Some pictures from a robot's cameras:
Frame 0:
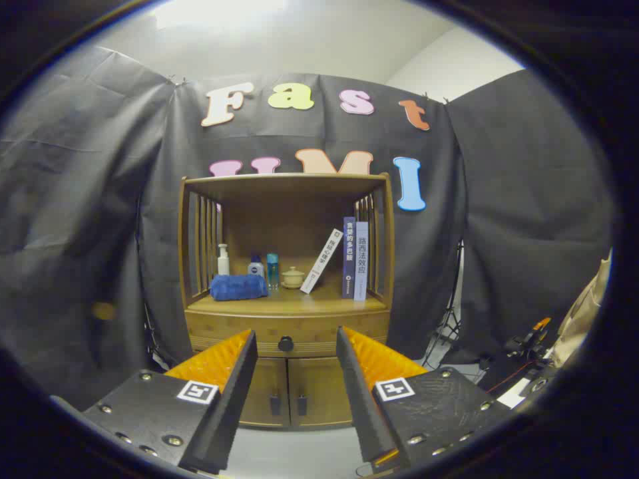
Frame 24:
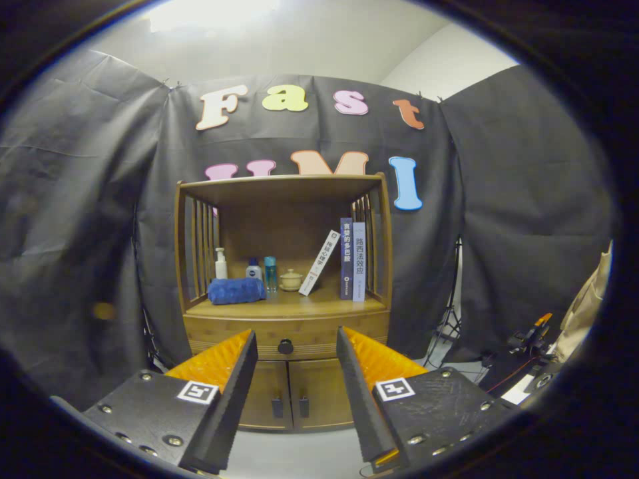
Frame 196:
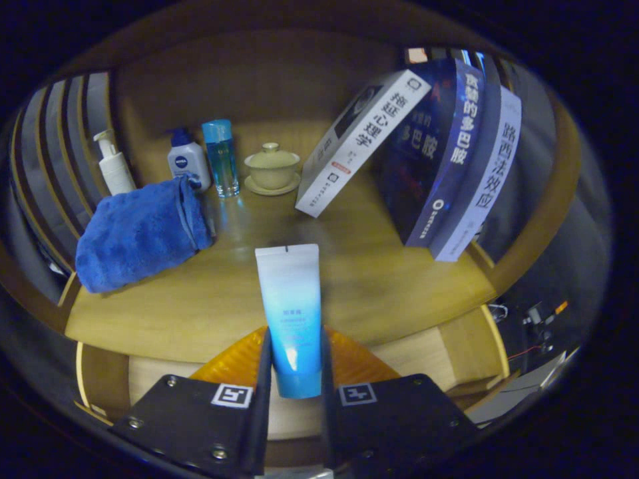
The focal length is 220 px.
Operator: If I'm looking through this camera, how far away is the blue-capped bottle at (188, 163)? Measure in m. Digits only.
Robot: 0.285
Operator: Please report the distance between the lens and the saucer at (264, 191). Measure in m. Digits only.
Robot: 0.312
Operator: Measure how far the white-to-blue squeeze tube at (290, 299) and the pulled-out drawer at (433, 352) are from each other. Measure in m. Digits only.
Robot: 0.276
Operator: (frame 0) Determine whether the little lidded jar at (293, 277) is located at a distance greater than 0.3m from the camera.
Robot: yes
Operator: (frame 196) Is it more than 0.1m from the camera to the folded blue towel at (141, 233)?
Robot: yes
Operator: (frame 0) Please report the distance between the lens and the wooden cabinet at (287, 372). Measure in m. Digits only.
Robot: 0.496
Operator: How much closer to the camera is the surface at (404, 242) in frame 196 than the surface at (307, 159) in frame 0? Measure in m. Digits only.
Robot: 0.604
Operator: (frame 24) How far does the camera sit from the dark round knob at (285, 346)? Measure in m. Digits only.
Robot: 0.458
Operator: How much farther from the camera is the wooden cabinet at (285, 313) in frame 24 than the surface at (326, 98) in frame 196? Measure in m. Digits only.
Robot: 0.222
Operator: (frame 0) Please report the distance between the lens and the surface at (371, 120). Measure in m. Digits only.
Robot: 0.943
